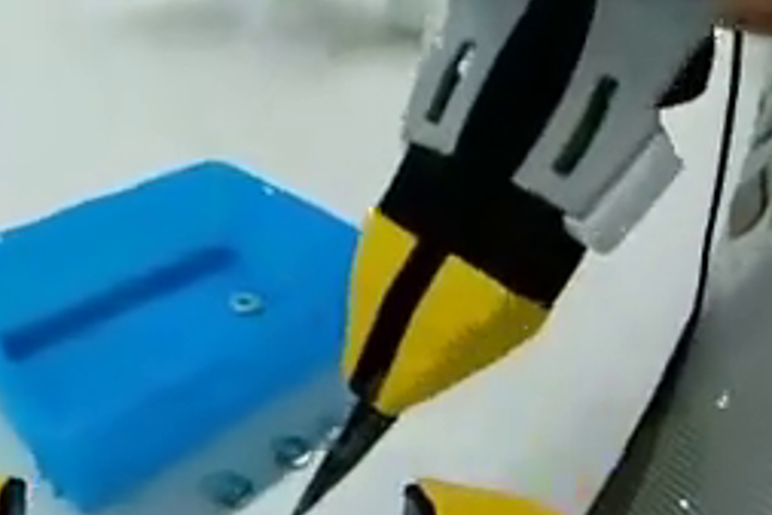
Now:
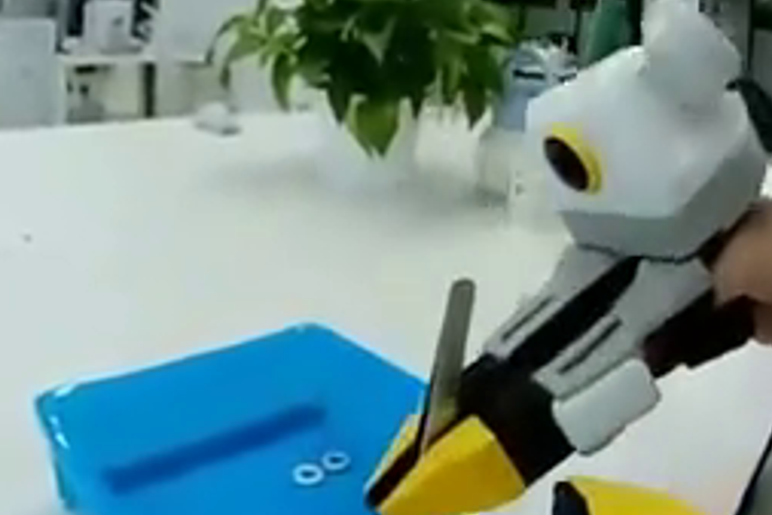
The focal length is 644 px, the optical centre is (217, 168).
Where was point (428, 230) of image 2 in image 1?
[339, 66]
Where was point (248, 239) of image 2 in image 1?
[154, 84]
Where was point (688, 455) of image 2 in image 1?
[621, 296]
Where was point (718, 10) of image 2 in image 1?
out of view
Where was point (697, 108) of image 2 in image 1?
moved
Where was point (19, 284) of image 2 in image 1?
out of view
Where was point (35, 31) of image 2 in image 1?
out of view
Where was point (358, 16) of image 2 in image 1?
out of view
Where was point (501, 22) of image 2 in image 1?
out of view
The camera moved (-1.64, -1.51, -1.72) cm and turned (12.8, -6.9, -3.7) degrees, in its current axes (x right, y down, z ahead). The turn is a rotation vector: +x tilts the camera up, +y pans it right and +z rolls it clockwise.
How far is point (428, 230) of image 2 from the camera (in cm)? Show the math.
Same point in image 1: (339, 66)
Lens distortion: too large to triangulate
Estimated depth ≈ 68.9 cm
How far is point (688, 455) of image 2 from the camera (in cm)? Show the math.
Same point in image 1: (621, 296)
Lens distortion: too large to triangulate
Estimated depth ≈ 28.1 cm
